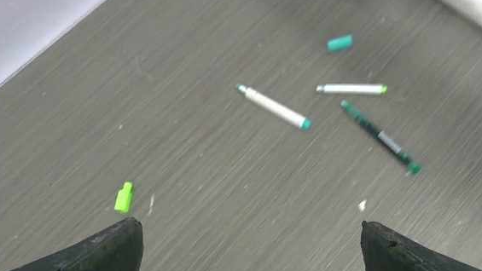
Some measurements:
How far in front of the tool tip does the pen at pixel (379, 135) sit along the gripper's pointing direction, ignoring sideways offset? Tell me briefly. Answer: Something like 22.6 centimeters.
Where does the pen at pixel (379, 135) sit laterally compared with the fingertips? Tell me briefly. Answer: For the pen at pixel (379, 135): 14.0 centimeters right.
